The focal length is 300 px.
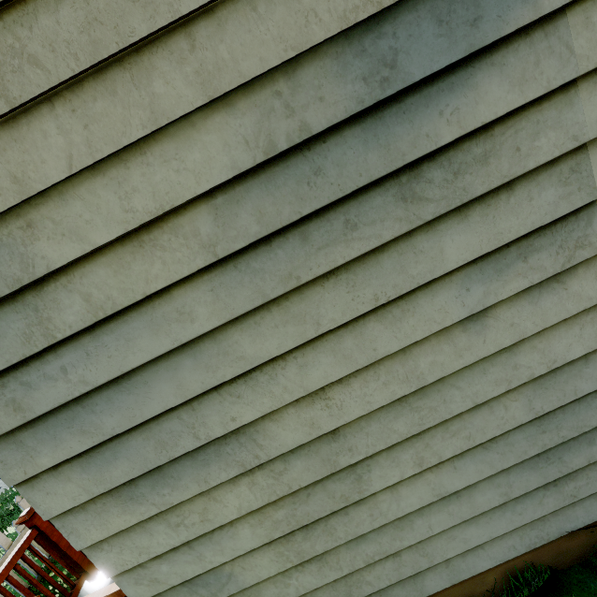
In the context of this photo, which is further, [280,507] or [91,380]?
[280,507]

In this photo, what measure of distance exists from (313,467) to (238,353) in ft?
2.49

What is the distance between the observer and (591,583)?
1.94 metres

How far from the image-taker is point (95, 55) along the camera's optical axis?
100 centimetres

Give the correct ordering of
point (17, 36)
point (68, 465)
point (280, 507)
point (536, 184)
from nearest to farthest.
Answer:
1. point (17, 36)
2. point (536, 184)
3. point (68, 465)
4. point (280, 507)

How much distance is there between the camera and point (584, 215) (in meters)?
1.34

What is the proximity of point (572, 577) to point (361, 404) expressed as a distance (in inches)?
82.0

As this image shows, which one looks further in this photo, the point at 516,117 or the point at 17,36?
the point at 516,117

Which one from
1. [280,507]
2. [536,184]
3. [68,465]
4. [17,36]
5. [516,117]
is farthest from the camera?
[280,507]

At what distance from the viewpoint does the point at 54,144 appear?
1064 mm

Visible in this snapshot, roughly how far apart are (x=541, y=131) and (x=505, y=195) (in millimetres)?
264

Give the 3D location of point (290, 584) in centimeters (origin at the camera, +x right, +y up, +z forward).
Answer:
(-5, -172, 180)

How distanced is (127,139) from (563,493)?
2.92m

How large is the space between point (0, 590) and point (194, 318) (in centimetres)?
341

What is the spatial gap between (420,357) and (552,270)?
2.36ft

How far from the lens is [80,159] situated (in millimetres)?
1079

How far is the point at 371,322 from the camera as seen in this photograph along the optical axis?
138cm

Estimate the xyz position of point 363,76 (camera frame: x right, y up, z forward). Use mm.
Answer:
(238, 813, 1097)

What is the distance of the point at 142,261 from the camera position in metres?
1.20

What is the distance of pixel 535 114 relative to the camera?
120 cm

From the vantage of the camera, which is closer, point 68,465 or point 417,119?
point 417,119

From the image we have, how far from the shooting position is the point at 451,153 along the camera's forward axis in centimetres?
121

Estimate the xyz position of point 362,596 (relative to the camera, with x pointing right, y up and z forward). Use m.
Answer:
(0.40, -1.88, 1.88)
